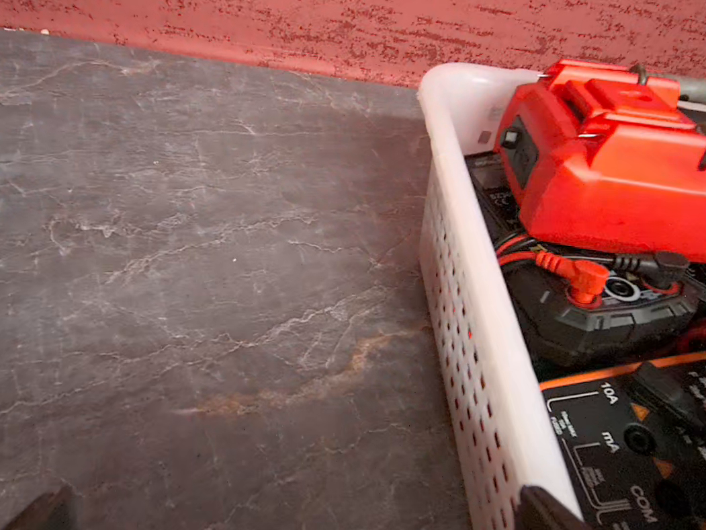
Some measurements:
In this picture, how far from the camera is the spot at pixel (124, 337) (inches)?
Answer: 8.6 in
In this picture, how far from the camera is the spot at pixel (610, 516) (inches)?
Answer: 6.5 in
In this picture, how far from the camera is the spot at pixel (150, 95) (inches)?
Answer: 13.3 in
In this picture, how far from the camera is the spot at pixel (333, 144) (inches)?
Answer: 14.2 in
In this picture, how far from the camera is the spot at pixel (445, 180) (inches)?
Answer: 7.5 in
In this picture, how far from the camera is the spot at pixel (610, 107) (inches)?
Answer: 7.7 in
